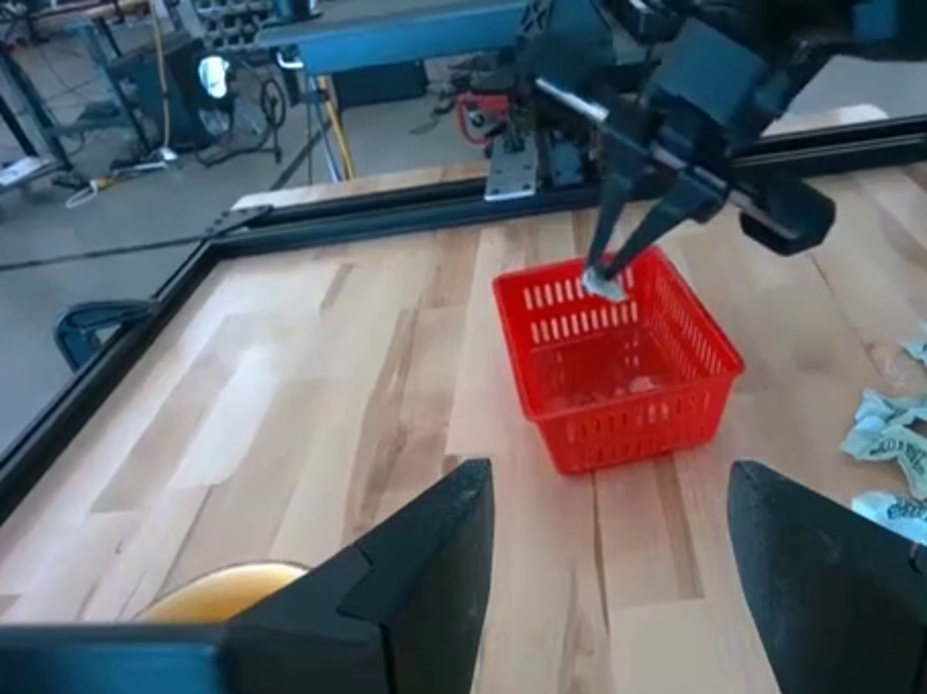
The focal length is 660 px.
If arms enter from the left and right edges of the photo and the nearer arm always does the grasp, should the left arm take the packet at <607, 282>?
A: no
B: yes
A
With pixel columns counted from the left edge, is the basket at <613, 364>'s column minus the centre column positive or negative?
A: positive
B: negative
A
